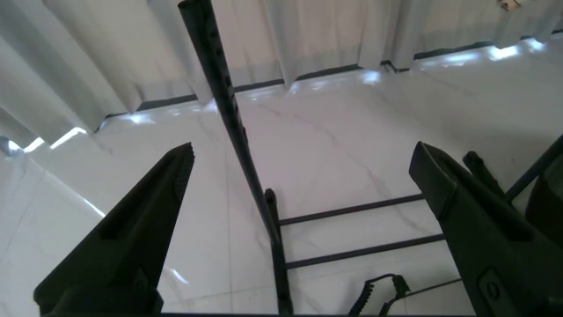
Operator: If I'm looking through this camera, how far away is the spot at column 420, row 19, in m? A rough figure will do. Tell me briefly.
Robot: Looks like 1.14 metres.
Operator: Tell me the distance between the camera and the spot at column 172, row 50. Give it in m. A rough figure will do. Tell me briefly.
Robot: I'd estimate 1.15 metres.
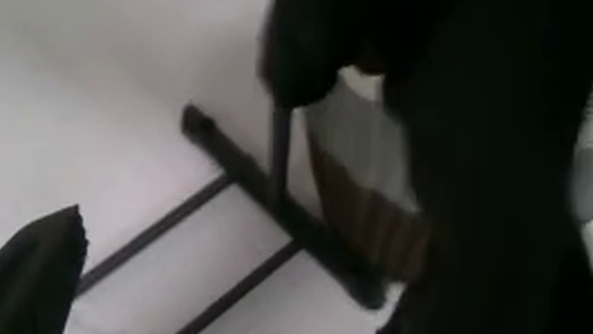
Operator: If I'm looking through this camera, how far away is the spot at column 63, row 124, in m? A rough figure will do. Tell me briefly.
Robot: Looks like 1.07 metres.
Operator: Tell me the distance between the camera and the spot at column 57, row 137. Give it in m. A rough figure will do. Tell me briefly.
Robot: I'd estimate 1.05 metres.
